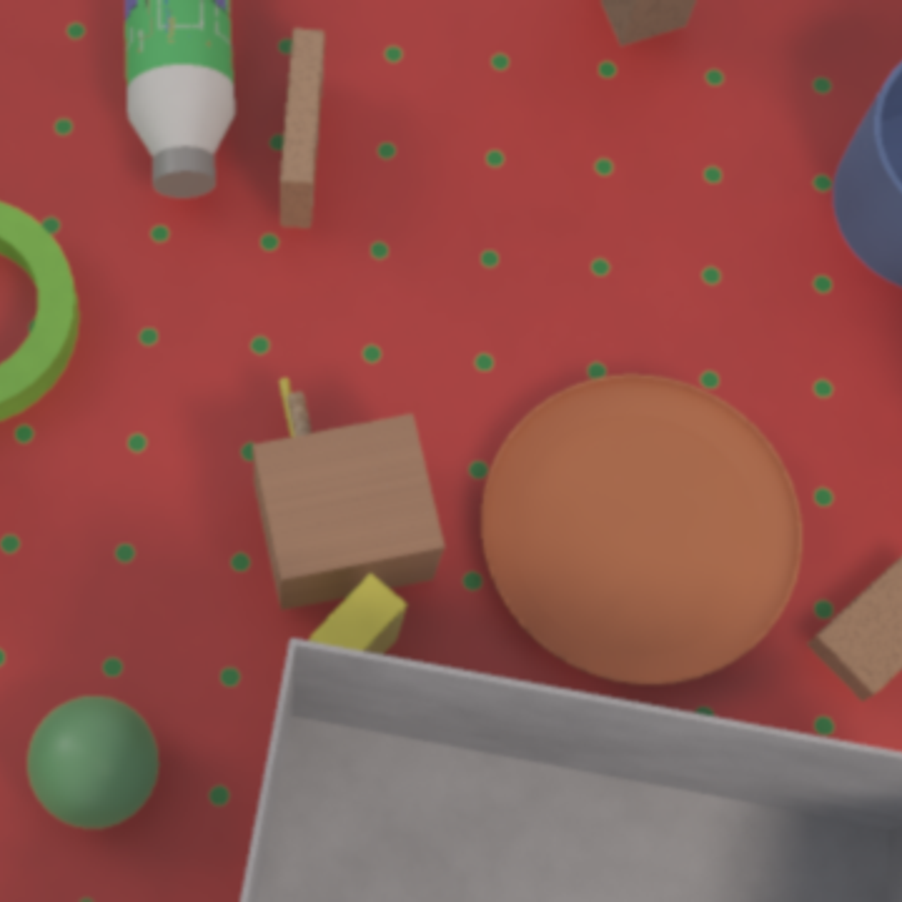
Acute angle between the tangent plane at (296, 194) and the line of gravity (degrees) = 0
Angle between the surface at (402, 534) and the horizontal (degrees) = 0
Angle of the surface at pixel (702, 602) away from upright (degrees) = 90
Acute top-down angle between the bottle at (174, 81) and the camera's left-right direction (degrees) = 85
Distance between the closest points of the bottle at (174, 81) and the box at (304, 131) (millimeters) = 26
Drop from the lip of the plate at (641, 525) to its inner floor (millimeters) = 12
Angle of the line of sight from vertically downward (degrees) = 18
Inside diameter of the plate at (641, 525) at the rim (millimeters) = 144
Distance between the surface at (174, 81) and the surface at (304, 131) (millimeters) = 67
